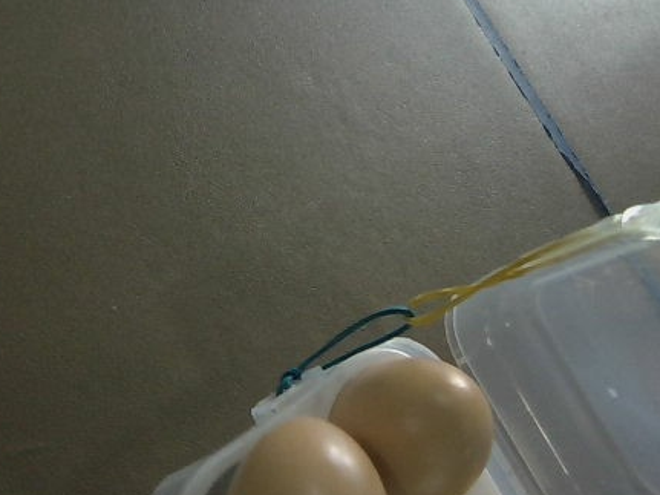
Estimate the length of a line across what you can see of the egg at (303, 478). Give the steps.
True span ≈ 3.4 cm
Edge pixels: (233, 478), (379, 478)
Span in pixels = 379 - 233 = 146 px
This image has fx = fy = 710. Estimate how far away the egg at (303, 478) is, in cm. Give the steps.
Distance = focal length × true span / span in pixels = 710 × 3.4 / 146 = 16.5 cm
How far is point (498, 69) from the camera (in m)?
0.37
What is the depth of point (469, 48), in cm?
36.0
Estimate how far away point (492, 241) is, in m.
0.31
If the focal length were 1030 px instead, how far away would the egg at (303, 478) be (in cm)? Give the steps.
Distance = focal length × true span / span in pixels = 1030 × 3.4 / 146 = 24.0 cm
